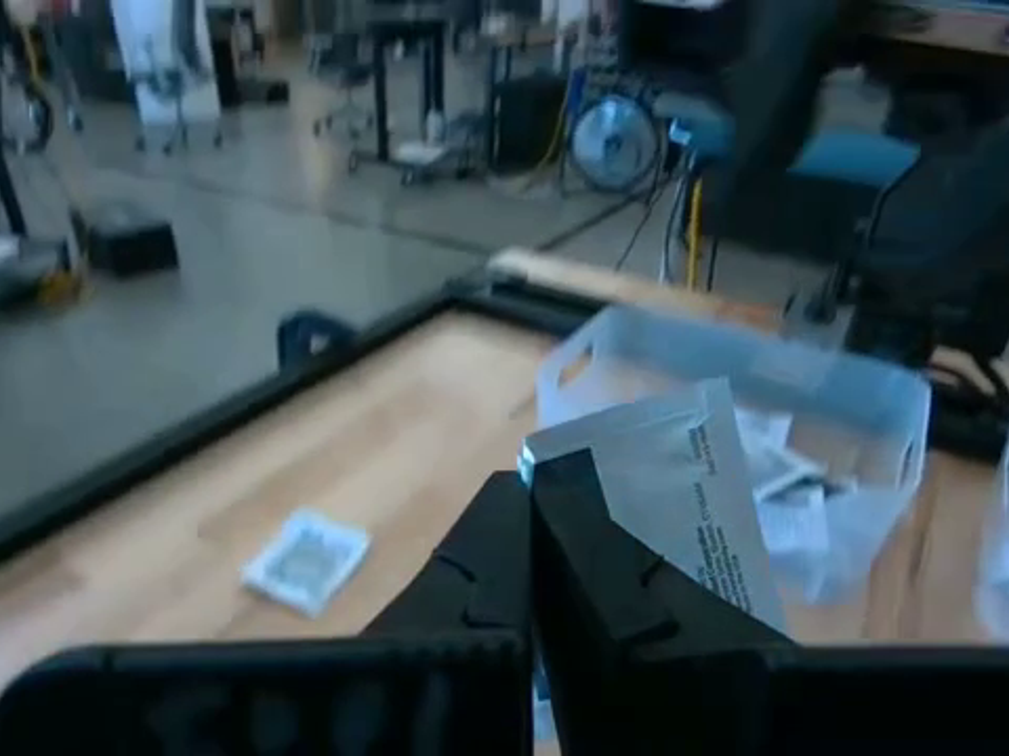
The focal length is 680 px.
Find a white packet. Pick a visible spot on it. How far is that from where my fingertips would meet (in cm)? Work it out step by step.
Where the fingertips would meet: pixel (535, 503), depth ≈ 11.0 cm
White packet: pixel (310, 557), depth ≈ 37.0 cm
Forward = object depth - fingertip depth = 37.0 - 11.0 = 26.0 cm
Right of the fingertips ≈ -9.9 cm
Down from the fingertips ≈ 7.5 cm
Total distance = sqrt(forward^2 + right^2 + down^2) = sqrt(26.0^2 + (-9.9)^2 + 7.5^2) = 28.8 cm
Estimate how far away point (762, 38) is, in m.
0.149
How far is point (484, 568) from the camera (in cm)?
7.3
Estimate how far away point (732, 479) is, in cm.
11.4
